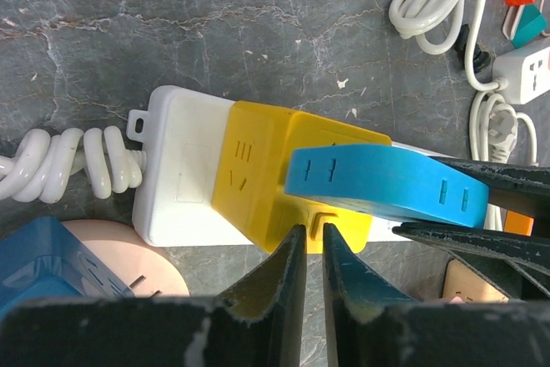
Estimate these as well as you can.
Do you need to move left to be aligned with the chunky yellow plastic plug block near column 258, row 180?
Yes.

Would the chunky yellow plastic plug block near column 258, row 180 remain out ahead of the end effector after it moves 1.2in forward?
No.

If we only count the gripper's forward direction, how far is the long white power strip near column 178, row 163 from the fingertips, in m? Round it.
Counting only the direction the gripper points, the long white power strip near column 178, row 163 is ahead of the jaw tips by 0.04m.

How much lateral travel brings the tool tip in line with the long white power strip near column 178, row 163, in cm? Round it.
To be in line with the long white power strip near column 178, row 163, the fingertips should slide 6cm left.

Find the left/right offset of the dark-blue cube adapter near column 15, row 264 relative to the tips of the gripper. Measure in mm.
The horizontal offset in the image from the tool tip to the dark-blue cube adapter near column 15, row 264 is 92mm left.

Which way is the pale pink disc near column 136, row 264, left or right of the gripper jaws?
The lateral correction needed for the pale pink disc near column 136, row 264 is to the left.

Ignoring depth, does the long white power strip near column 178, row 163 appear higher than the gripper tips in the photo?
Yes.

